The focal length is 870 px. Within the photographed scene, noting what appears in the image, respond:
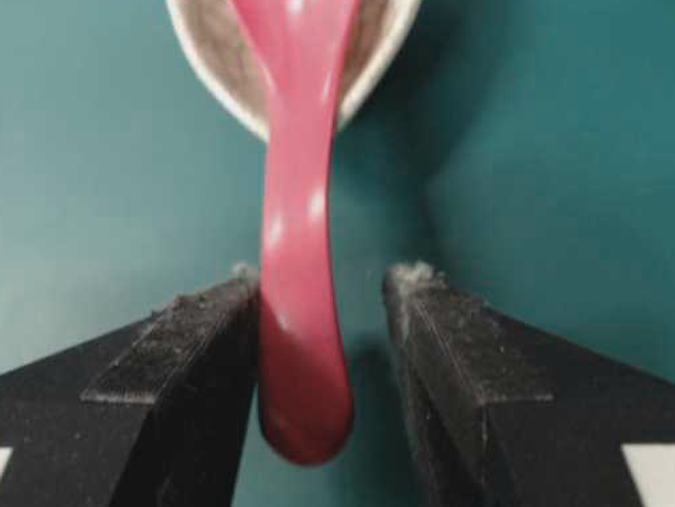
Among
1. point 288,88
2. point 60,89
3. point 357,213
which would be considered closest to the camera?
point 288,88

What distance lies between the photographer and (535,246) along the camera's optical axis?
7.38 inches

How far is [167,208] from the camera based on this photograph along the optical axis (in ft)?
0.68

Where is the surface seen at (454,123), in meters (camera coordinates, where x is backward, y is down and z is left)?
(-0.202, -0.031, -0.027)

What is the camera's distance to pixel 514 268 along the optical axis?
0.612ft

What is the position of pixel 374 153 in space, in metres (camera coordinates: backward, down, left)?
(-0.203, -0.023, -0.009)

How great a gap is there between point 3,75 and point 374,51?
0.355ft

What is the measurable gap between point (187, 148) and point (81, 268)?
0.04 metres

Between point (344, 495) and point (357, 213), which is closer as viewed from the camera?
point (344, 495)

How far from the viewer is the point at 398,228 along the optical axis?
0.640 ft

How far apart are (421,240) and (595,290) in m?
0.04

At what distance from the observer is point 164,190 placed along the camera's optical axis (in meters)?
0.21

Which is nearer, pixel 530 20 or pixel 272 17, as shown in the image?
pixel 272 17

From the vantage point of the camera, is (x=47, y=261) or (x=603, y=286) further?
(x=47, y=261)

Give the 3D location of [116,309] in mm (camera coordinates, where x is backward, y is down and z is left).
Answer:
(-201, 13, 51)

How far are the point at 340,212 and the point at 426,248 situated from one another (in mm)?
22

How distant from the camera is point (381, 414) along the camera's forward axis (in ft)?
0.59

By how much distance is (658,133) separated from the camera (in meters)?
0.19

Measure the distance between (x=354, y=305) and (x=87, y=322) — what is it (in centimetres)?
6.3

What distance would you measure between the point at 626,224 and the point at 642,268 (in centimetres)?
1.0

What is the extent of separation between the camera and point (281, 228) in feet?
0.55

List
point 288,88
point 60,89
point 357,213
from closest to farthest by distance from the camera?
1. point 288,88
2. point 357,213
3. point 60,89

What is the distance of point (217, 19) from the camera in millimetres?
205
